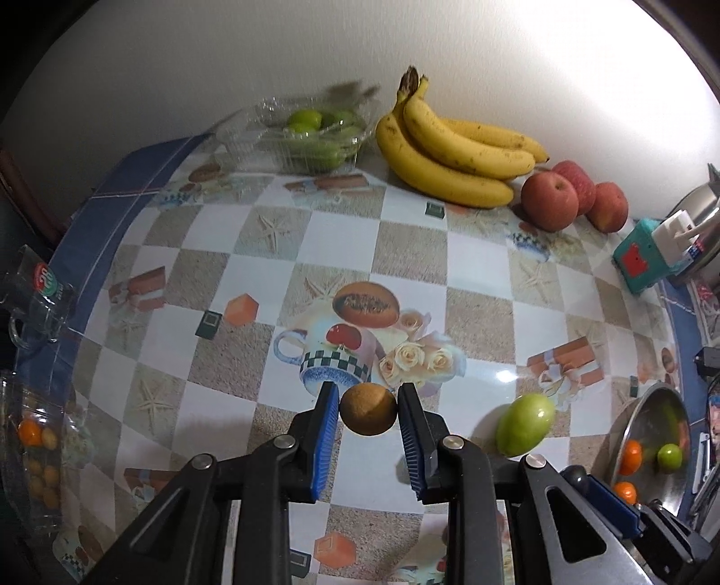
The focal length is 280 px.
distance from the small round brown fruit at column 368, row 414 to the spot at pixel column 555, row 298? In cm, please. ~23.6 centimetres
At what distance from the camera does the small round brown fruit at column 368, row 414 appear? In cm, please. ~11.7 centimetres
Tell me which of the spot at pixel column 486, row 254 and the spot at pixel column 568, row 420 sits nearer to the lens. the spot at pixel column 568, row 420
